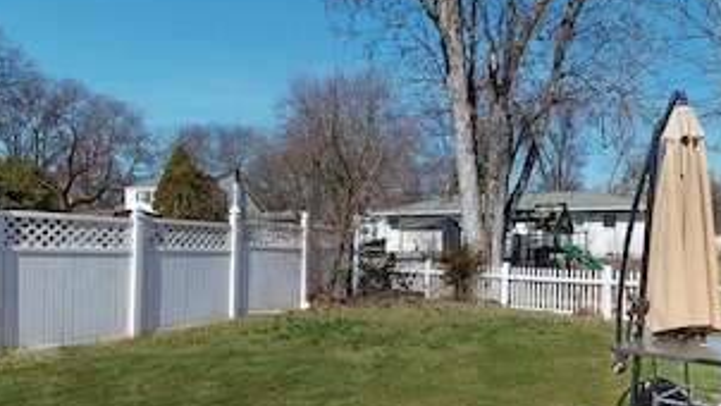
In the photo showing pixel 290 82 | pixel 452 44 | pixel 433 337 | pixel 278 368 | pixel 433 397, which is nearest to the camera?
pixel 433 397

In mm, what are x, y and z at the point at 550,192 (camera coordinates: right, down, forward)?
(10314, -575, 32996)

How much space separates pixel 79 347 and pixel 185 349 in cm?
119

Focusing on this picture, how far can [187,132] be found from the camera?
150ft

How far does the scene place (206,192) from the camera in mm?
22185

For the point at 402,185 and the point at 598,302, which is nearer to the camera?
the point at 598,302

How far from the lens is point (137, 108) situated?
145 ft

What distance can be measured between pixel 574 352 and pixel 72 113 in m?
38.3

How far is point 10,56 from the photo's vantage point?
116ft

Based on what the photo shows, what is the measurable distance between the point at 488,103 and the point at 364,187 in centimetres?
369

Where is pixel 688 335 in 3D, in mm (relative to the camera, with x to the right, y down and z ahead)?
(1999, 805, 3535)

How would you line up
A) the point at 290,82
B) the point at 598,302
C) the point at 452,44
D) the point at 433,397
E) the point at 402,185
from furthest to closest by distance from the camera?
1. the point at 402,185
2. the point at 290,82
3. the point at 452,44
4. the point at 598,302
5. the point at 433,397

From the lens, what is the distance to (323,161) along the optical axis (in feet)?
47.6

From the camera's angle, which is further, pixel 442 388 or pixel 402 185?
pixel 402 185

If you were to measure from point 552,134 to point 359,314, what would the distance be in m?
15.1

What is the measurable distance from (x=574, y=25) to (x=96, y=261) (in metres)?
10.8

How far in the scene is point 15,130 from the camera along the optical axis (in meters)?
37.7

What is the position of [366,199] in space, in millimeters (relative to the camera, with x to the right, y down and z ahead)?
(226, -51, 13509)

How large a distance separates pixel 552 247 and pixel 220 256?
1181cm

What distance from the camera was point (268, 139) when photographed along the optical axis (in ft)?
85.8

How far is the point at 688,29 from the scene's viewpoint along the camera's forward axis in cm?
736

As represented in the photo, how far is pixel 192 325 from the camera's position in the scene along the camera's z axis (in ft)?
32.2

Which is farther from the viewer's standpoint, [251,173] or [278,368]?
[251,173]
